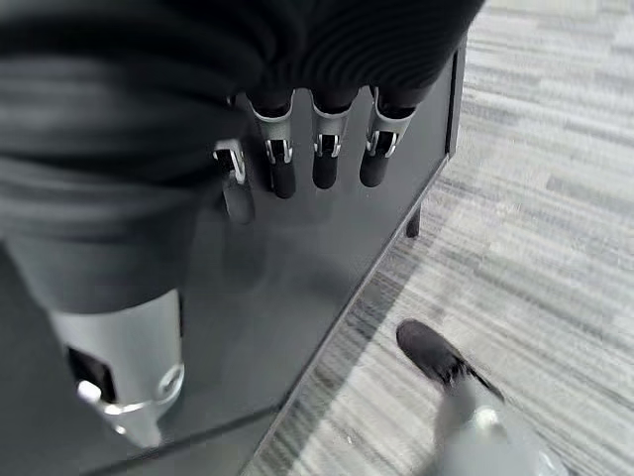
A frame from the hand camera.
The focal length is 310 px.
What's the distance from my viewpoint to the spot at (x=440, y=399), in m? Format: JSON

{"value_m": 0.534}

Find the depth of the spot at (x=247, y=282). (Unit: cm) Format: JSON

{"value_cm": 21.0}

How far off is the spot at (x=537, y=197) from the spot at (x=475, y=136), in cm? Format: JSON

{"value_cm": 18.0}

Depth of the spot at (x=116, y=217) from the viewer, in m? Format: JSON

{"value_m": 0.057}

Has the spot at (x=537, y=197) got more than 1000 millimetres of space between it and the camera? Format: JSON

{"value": false}

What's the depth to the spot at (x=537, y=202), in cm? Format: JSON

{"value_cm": 58.0}

